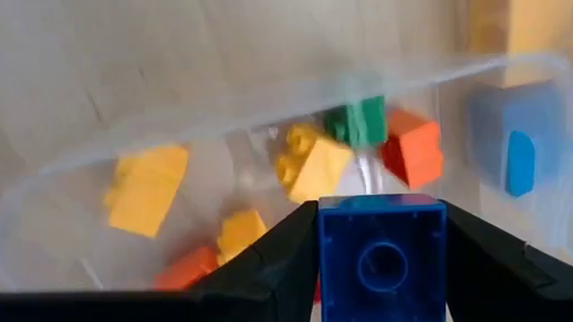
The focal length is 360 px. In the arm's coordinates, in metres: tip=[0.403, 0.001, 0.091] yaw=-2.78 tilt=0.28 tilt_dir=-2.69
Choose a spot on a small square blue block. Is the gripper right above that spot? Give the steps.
Small square blue block: at (379, 229)
Where the gripper would land: (372, 224)
Gap right in the picture ~ -0.004 m
Gap up in the picture ~ 0.008 m
Picture right, in the arm's axes = (cos(yaw), sin(yaw)) = (cos(-2.78), sin(-2.78)) = (-0.935, -0.354)
Picture up, in the arm's axes = (-sin(yaw), cos(yaw)) = (0.354, -0.935)
Move = gap right * picture right + gap up * picture up = -0.004 * (-0.935, -0.354) + 0.008 * (0.354, -0.935) = (0.007, -0.006) m
Goal = tip + move = (0.403, 0.001) + (0.007, -0.006) = (0.410, -0.005) m
Length of the move = sqrt(0.007**2 + (-0.006)**2) = 0.009 m
Lined up (within 0.02 m)? 0.009 < 0.02, so yes
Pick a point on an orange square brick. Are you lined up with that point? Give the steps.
Orange square brick: at (412, 155)
Where the gripper would land: (372, 224)
Gap right in the picture ~ 0.046 m
Gap up in the picture ~ -0.002 m
Picture right, in the arm's axes = (cos(yaw), sin(yaw)) = (cos(-2.78), sin(-2.78)) = (-0.935, -0.354)
Picture up, in the arm's axes = (-sin(yaw), cos(yaw)) = (0.354, -0.935)
Move = gap right * picture right + gap up * picture up = 0.046 * (-0.935, -0.354) + (-0.002) * (0.354, -0.935) = (-0.044, -0.014) m
Goal = tip + move = (0.403, 0.001) + (-0.044, -0.014) = (0.359, -0.013) m
Length of the move = sqrt((-0.044)**2 + (-0.014)**2) = 0.046 m
Lined up (within 0.02 m)? 0.046 >= 0.02, so no
